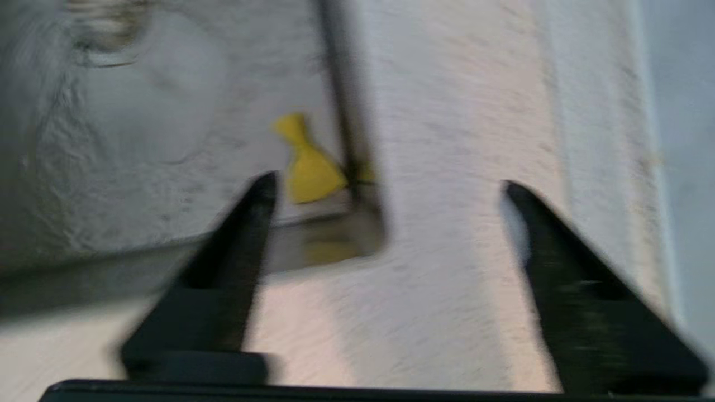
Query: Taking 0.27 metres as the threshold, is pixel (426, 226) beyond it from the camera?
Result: no
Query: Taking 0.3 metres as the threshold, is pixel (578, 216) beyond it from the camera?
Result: no
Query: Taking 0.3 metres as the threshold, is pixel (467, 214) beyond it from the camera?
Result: no
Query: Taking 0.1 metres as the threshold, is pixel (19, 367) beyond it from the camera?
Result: yes
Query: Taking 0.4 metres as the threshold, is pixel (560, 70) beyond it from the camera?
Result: no
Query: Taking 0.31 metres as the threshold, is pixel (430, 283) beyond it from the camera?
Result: no
